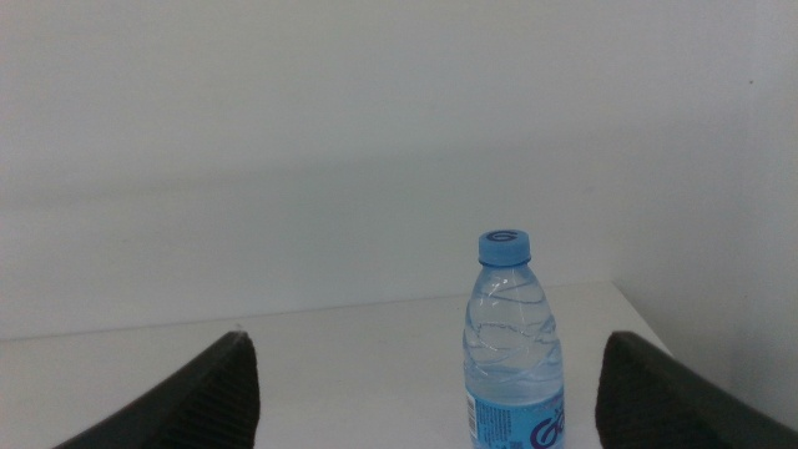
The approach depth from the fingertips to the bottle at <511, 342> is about 206 mm.
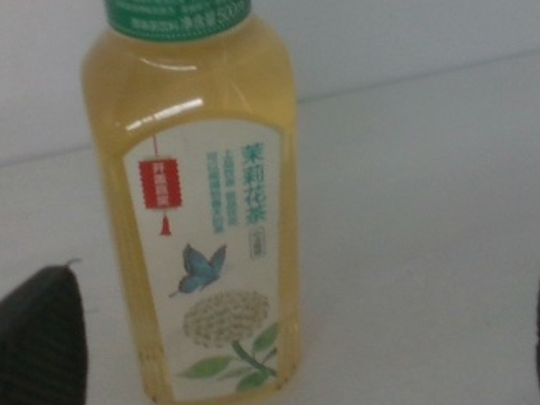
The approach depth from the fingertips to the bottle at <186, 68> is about 92 mm.
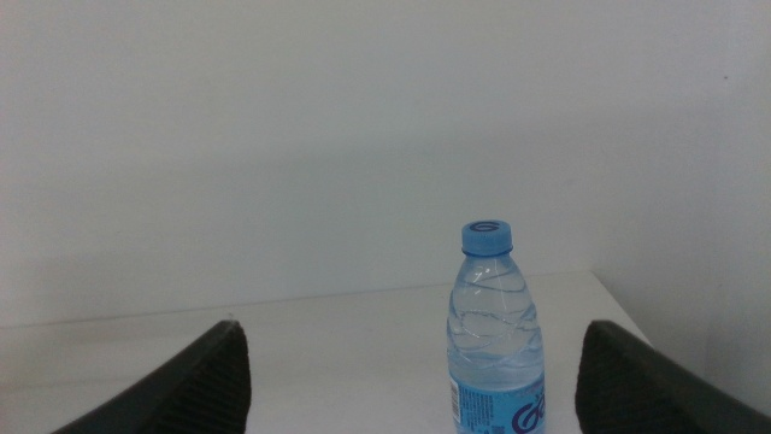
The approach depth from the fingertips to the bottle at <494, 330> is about 205 mm.
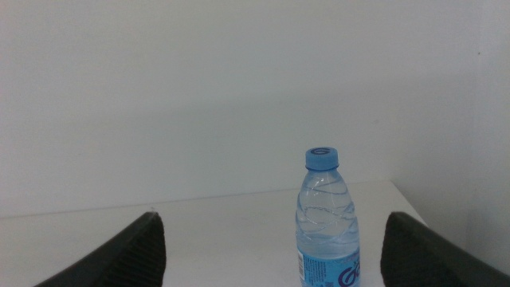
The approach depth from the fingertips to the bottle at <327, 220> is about 206 mm.
